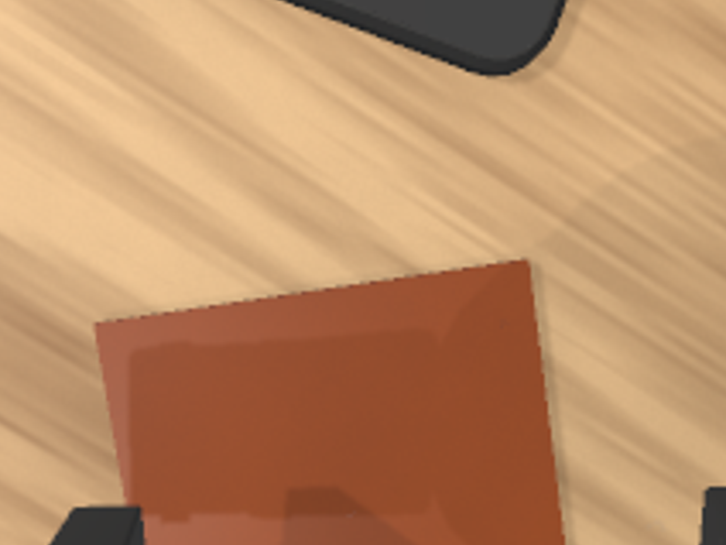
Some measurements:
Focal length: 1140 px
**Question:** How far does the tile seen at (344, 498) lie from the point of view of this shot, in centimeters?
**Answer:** 18.4 cm

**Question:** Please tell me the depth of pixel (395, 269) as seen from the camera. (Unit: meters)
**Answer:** 0.190 m

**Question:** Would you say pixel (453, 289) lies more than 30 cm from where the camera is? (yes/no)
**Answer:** no

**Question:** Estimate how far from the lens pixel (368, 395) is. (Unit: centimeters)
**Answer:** 18.4 cm

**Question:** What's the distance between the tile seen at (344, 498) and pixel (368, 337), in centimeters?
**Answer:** 2.7 cm

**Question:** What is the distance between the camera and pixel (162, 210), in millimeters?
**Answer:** 189 mm

